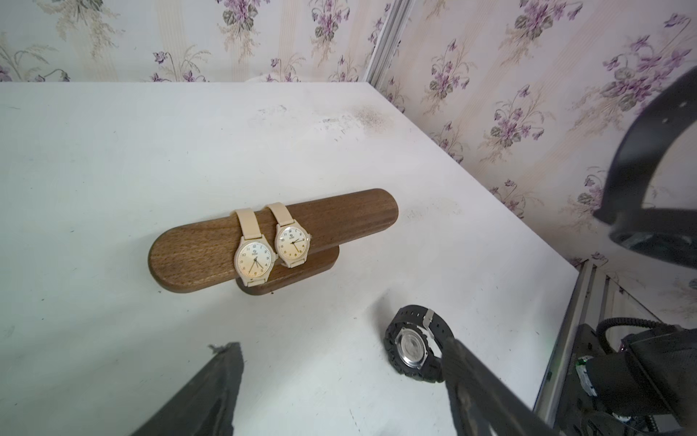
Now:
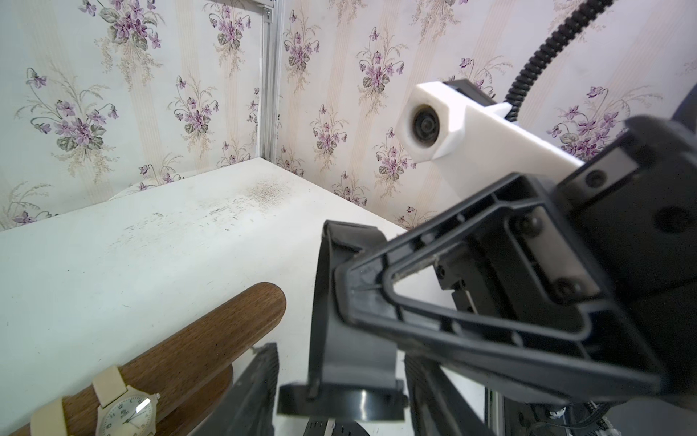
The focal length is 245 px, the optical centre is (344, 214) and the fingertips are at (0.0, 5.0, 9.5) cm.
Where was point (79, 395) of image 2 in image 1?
[262, 212]
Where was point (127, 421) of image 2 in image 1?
[293, 243]
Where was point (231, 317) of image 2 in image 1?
[358, 205]
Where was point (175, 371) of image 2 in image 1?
[319, 226]
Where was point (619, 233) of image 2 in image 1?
out of view
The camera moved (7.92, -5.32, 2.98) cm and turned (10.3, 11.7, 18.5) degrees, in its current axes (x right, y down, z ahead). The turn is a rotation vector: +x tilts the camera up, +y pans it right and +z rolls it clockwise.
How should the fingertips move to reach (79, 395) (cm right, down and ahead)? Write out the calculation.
In image 1: (262, 212)
Lens distortion: small
Without the rotation = (262, 212) rotated by (-10.3, -11.7, -18.5) degrees = (211, 296)
Disparity in x = 211 - 79 = 132 px
Pixels from centre = 211 - 344 = -133 px
Depth = (focal length × move right - pixels from centre × move ahead) / disparity = (245 × 7.92 - (-133) × 2.98) / 132 = (1940.4 - (-396.34)) / 132 = 2336.74 / 132 = 17.7 cm
Right of the camera ≈ -19.2 cm
Down from the camera ≈ 12.3 cm
Offset = (right, down, depth) - fingertips = (-19.2, 12.3, 17.7) - (0.0, 5.0, 9.5) = (-19.2, 7.3, 8.2) cm
Would closing now pinch that exact spot? no
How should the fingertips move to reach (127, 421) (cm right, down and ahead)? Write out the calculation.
In image 1: (293, 243)
Lens distortion: small
Without the rotation = (293, 243) rotated by (-10.3, -11.7, -18.5) degrees = (256, 317)
Disparity in x = 256 - 127 = 129 px
Pixels from centre = 256 - 344 = -88 px
Depth = (focal length × move right - pixels from centre × move ahead) / disparity = (245 × 7.92 - (-88) × 2.98) / 129 = (1940.4 - (-262.24)) / 129 = 2202.64 / 129 = 17.1 cm
Right of the camera ≈ -15.2 cm
Down from the camera ≈ 13.6 cm
Offset = (right, down, depth) - fingertips = (-15.2, 13.6, 17.1) - (0.0, 5.0, 9.5) = (-15.2, 8.6, 7.6) cm
Would closing now pinch that exact spot? no
